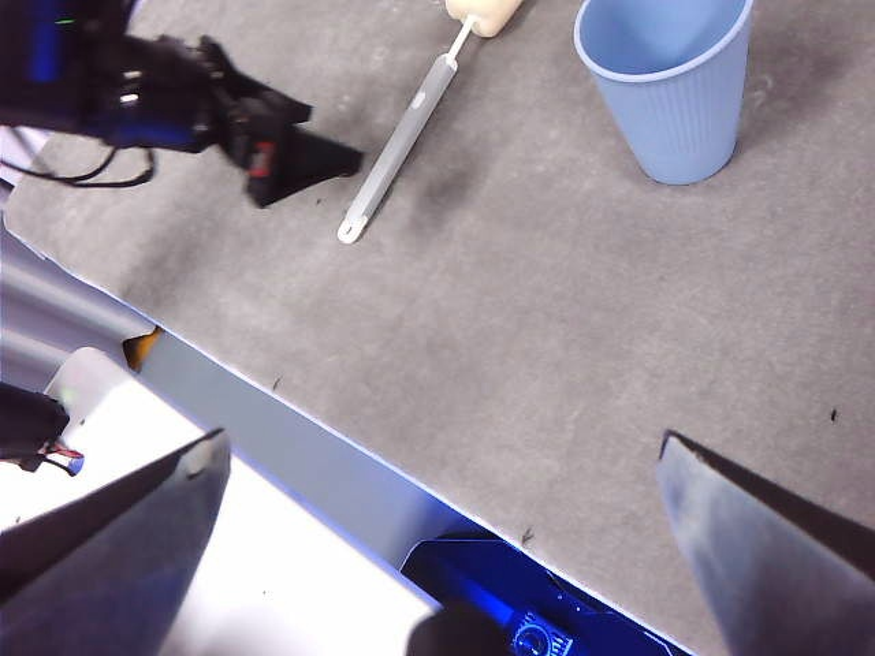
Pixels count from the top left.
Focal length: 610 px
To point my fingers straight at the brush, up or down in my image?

That's a move up.

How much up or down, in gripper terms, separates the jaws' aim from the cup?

Roughly 74 mm up.

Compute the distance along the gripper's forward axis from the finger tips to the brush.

It's 384 mm.

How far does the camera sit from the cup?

About 284 mm from the camera.

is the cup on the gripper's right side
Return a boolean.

True

